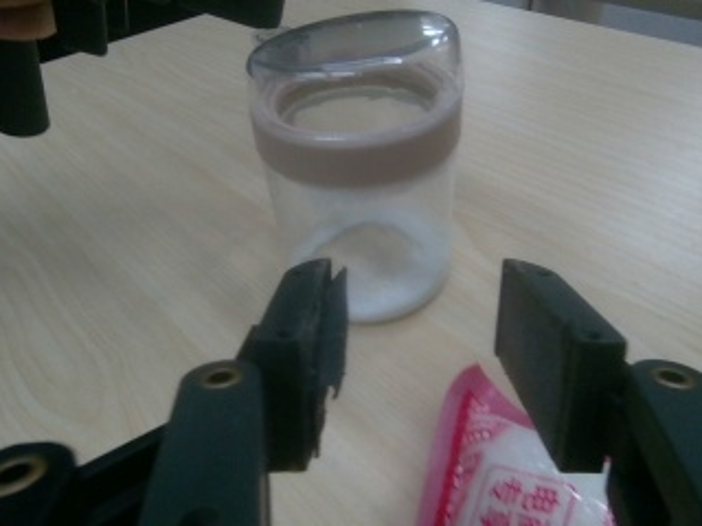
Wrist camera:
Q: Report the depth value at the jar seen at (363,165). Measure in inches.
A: approx. 6.1 in
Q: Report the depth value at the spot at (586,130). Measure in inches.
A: approx. 12.5 in
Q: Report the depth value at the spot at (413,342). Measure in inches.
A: approx. 8.1 in
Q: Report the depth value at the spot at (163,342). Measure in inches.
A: approx. 8.5 in
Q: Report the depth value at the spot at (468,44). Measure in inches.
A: approx. 17.2 in
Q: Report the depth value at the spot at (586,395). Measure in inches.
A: approx. 2.8 in
